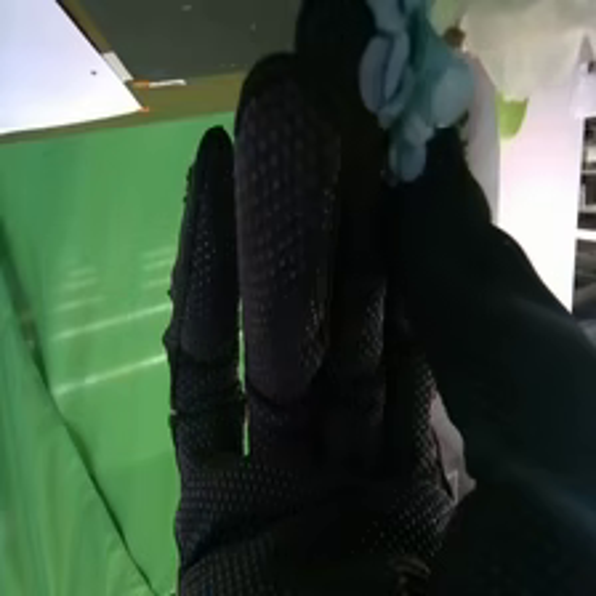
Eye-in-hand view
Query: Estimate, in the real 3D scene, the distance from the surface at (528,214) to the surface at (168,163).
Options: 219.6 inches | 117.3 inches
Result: 117.3 inches
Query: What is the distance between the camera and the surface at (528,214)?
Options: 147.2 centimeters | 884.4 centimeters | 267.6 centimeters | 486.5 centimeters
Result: 267.6 centimeters
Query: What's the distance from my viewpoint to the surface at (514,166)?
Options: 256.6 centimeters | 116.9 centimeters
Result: 256.6 centimeters
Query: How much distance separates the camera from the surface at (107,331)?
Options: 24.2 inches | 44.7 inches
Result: 44.7 inches
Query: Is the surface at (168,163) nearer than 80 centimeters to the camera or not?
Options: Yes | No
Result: No
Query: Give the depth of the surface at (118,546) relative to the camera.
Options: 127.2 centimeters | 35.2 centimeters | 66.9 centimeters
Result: 127.2 centimeters
